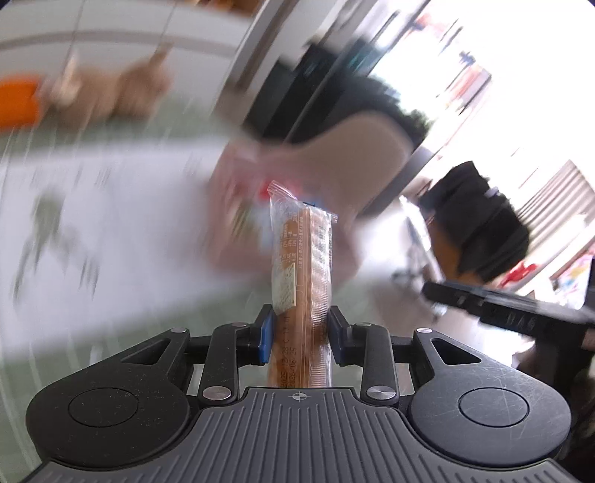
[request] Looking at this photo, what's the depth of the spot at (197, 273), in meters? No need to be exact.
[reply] Depth: 0.31 meters.
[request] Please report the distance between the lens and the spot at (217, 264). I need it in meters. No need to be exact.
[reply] Estimated at 0.32 meters.
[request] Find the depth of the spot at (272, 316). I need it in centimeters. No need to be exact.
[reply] It's 13 centimeters away.
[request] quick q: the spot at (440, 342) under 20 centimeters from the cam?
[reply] yes
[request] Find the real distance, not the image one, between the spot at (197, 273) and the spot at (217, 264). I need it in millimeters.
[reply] Straight line: 27 millimeters.
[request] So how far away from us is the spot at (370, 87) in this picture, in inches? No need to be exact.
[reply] Depth: 74 inches.
